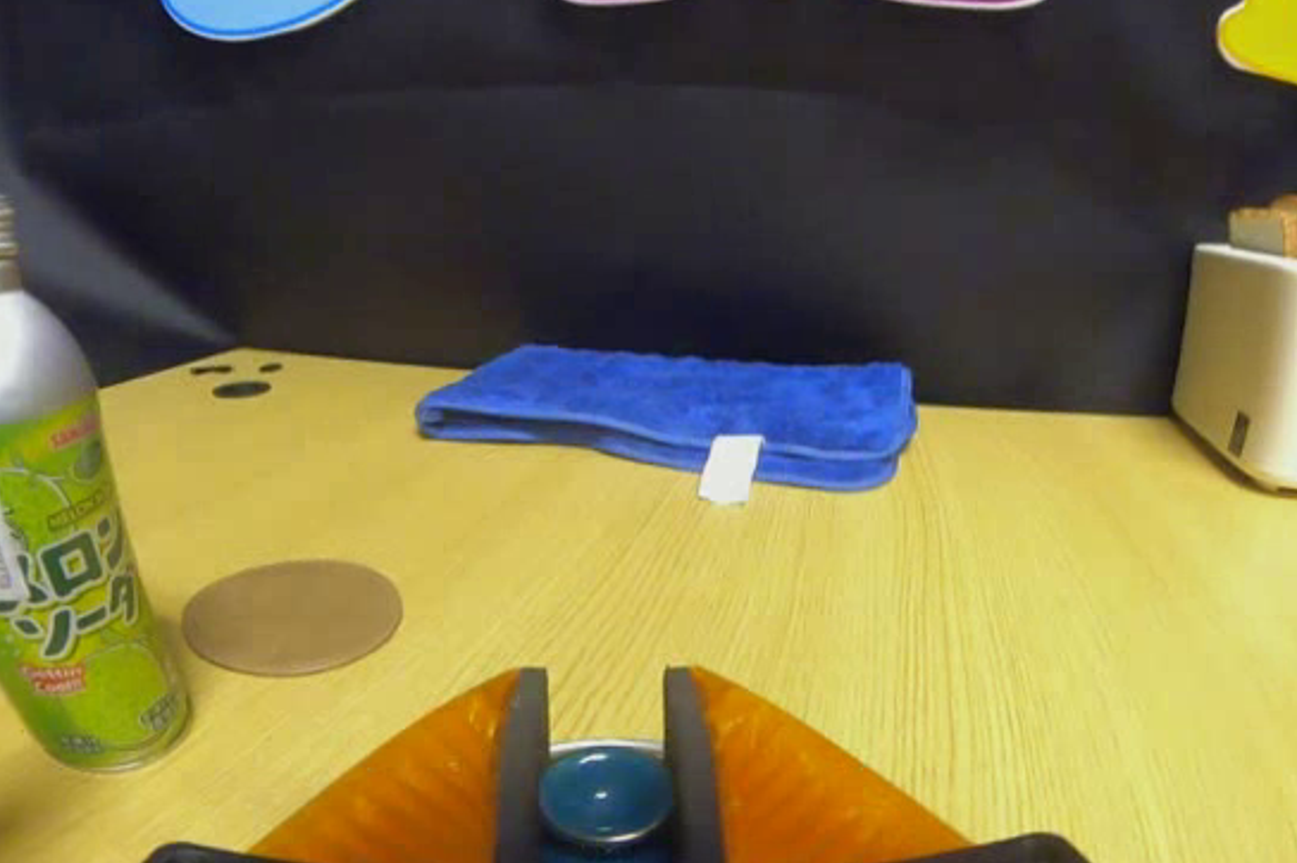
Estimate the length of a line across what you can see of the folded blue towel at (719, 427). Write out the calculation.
True span ≈ 38.1 cm
Edges: (418, 413), (911, 437)
Span in pixels = √((911 - 418)² + (437 - 413)²) = 494 px
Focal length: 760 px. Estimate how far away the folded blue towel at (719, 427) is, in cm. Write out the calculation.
Depth = focal length × true span / span in pixels = 760 × 38.1 / 494 = 58.6 cm
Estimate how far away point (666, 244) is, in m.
0.645
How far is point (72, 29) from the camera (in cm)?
68.0
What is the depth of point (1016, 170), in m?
0.534
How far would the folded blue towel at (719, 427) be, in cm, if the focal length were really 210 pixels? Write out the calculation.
Depth = focal length × true span / span in pixels = 210 × 38.1 / 494 = 16.2 cm
